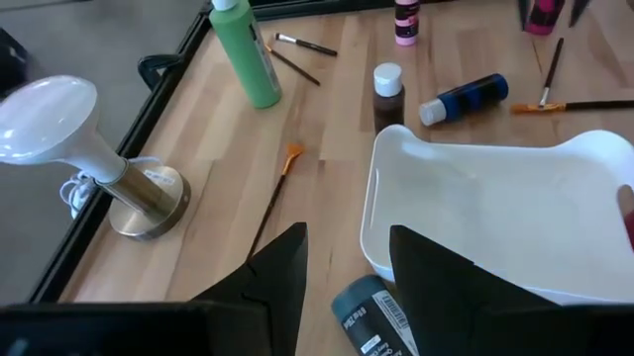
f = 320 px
Operator: Starting from the current fingertip position, how should the arm move in the gripper frame to reach the dark bottle at 371,315 in centimetres? Round it. Positive means right and up and forward.
Robot: (3, -12, 10)
Operator: How far ahead of the fingertips is the white tray at 475,198, measured along the gripper's pointing direction in centimetres? Round it.
Robot: 20
Operator: Which way is the white tray at 475,198 from the fingertips, left or right, and how far in centimetres? Round it. Count right as positive.
Robot: 15
